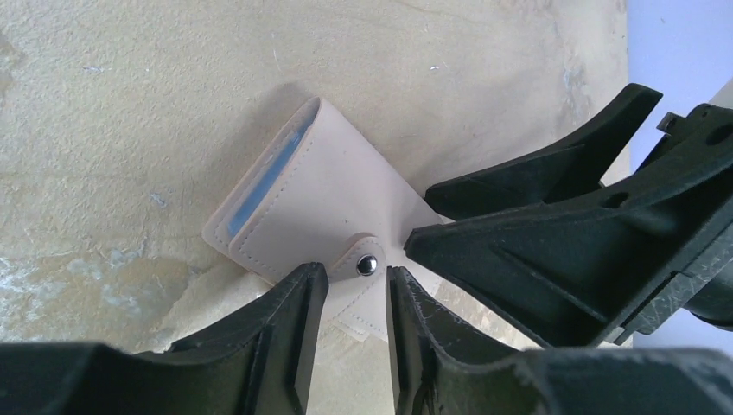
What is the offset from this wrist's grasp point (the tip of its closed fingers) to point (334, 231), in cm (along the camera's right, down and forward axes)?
(-0.8, -1.6, 0.3)

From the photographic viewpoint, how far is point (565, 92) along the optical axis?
326 mm

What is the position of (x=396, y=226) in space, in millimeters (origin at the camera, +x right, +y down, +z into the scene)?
(11, 8, 175)

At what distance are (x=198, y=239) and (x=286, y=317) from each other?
0.07 m

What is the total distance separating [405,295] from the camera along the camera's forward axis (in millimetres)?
106

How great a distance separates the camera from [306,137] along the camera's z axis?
0.14 m

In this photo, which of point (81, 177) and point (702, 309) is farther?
point (702, 309)

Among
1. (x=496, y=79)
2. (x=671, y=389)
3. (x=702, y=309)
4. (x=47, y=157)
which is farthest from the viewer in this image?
(x=496, y=79)

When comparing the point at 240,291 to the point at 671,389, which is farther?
the point at 240,291

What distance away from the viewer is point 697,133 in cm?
12.2

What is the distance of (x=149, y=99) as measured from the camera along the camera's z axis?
12.8cm

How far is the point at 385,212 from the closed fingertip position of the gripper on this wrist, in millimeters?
34

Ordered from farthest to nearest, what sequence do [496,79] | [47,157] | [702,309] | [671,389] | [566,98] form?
[566,98]
[496,79]
[702,309]
[47,157]
[671,389]

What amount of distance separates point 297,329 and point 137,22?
0.12 m

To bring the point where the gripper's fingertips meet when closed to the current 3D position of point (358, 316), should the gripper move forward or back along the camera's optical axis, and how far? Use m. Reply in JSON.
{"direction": "forward", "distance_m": 0.025}

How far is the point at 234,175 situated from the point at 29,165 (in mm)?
62

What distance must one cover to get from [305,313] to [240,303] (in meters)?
0.06

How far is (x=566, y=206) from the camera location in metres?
0.14

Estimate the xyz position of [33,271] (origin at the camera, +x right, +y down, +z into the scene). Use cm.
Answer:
(-10.5, 1.9, 11.3)

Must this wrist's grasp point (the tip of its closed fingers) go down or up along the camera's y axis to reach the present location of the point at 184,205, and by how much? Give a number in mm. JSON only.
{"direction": "up", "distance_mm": 26}

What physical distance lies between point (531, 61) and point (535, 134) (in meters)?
0.06

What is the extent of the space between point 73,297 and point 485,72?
9.75 inches

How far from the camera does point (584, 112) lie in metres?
0.35

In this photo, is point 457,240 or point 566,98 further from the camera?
point 566,98

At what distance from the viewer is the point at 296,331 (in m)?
0.10

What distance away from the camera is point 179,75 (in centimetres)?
13.3

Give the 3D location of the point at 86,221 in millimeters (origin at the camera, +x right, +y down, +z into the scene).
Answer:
(-94, 4, 120)
